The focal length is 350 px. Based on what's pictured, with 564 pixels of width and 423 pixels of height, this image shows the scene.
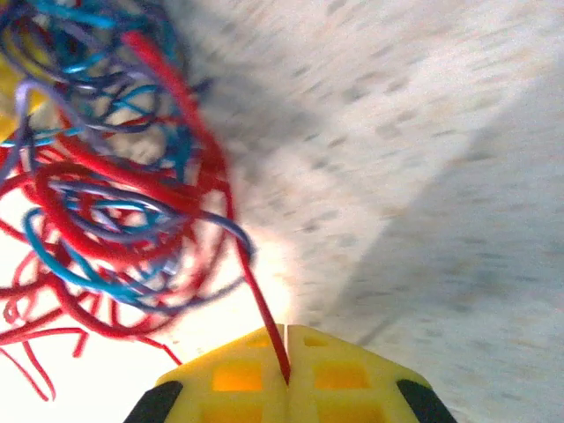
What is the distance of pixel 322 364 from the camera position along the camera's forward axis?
7.1cm

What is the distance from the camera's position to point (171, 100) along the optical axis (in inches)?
3.85

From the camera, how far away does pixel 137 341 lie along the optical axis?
0.392ft

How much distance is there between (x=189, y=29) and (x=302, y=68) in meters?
0.04

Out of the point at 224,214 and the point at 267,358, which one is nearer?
the point at 267,358

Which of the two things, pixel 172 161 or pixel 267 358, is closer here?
pixel 267 358

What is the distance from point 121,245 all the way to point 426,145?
0.07 m

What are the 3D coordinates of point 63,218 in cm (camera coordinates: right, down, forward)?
(-4.3, 0.1, 6.6)

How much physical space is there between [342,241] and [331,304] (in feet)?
0.06

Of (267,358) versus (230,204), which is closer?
(267,358)

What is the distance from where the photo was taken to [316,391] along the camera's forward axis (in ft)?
0.20

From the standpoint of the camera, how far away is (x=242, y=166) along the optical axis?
0.315 ft

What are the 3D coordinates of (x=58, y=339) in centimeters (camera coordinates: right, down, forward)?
(-8.8, 4.9, 13.3)

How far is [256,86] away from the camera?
3.59 inches

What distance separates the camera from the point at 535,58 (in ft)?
0.23

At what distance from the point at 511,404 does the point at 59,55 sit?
0.15 metres

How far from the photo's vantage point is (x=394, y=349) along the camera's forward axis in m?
0.09
